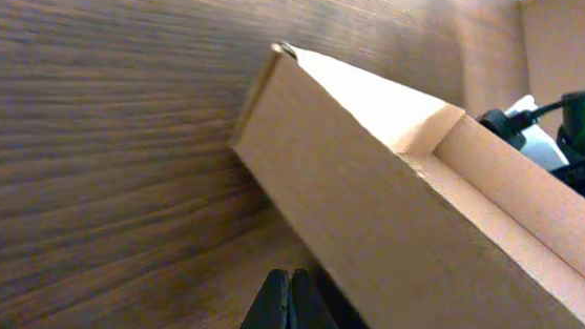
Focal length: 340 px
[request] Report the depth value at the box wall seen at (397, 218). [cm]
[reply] The box wall seen at (397, 218) lies at roughly 8.2 centimetres from the camera.
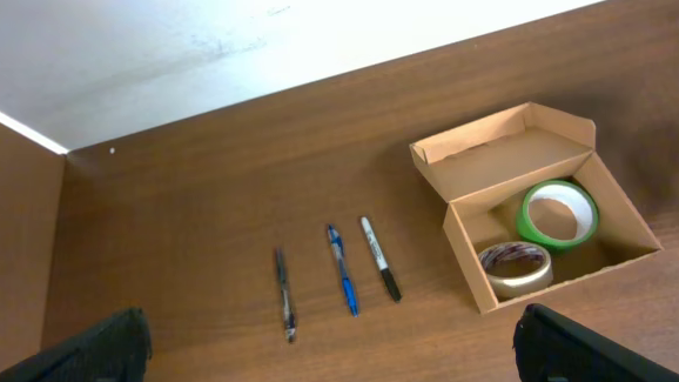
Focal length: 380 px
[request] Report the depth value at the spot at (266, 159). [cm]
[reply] The spot at (266, 159) lies at roughly 67.8 centimetres from the camera.
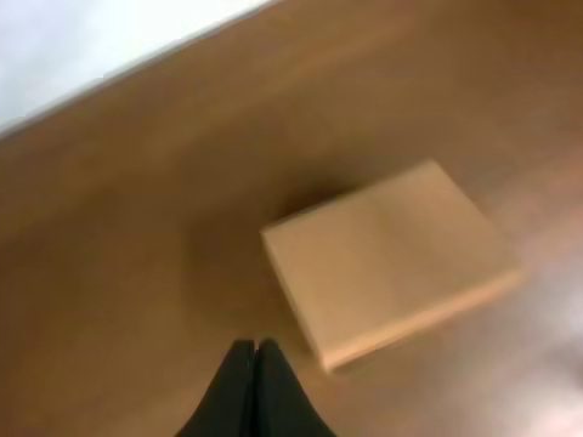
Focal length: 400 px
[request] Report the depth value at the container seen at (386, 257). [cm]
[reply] The container seen at (386, 257) lies at roughly 37.4 centimetres from the camera.
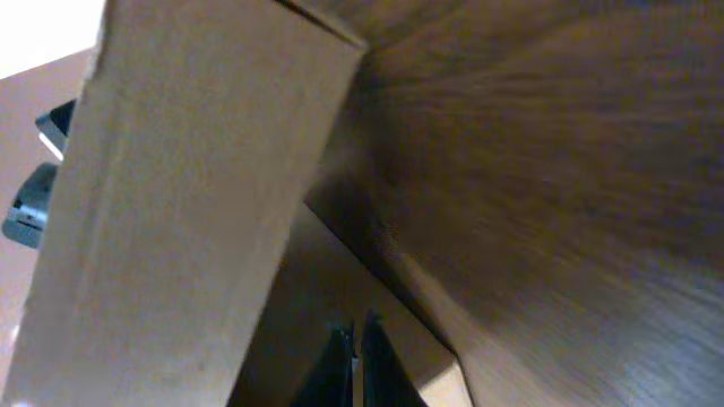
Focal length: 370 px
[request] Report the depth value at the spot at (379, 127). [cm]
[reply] The spot at (379, 127) lies at roughly 8.7 centimetres from the camera.
